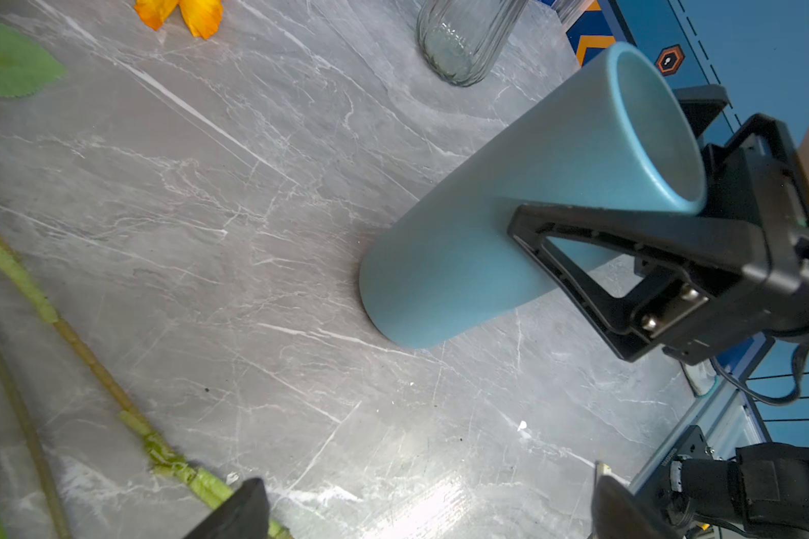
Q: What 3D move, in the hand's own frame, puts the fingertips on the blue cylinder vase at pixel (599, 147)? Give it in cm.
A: right: 6.5, up: 7.8, forward: 7.8
